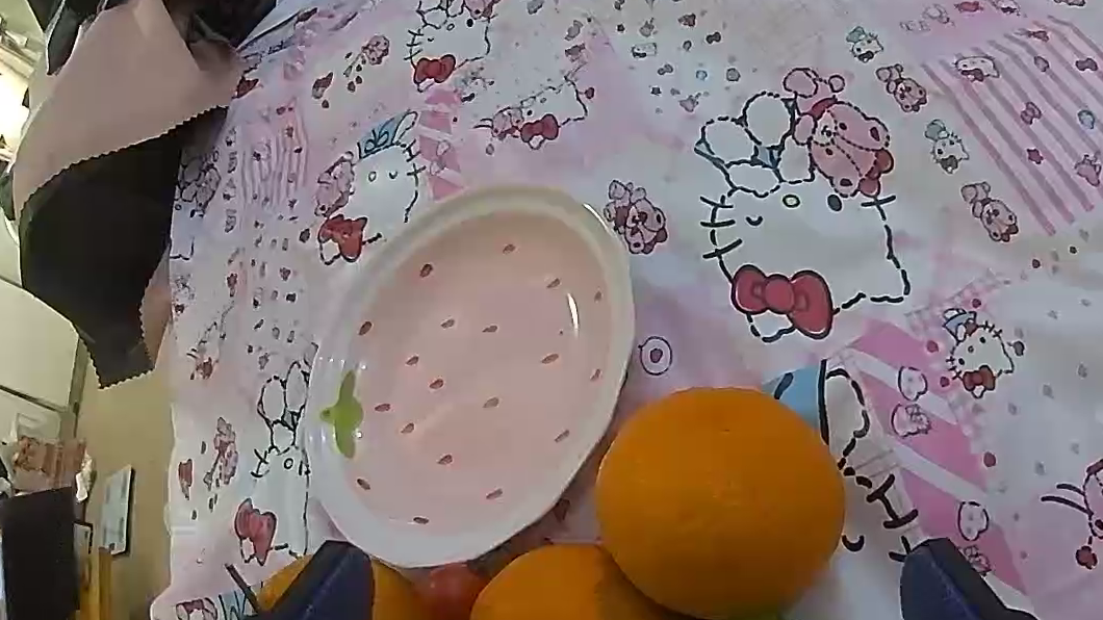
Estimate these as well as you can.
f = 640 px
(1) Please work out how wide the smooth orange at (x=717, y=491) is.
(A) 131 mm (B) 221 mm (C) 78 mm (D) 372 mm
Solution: (C)
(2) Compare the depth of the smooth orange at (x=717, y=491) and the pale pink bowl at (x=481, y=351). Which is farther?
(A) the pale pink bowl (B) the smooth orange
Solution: (A)
